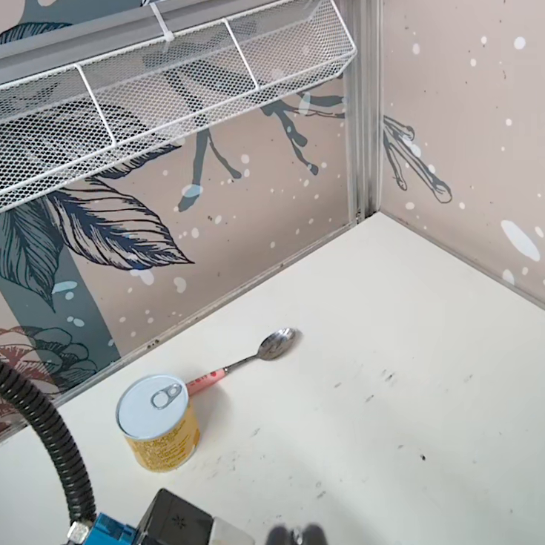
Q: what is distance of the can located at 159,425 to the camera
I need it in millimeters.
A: 497mm, roughly.
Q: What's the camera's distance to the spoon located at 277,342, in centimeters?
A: 63.4cm or so.
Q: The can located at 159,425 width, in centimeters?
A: About 7.0cm, judging by the image.
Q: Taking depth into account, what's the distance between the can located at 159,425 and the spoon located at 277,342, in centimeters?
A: 18.7cm or so.
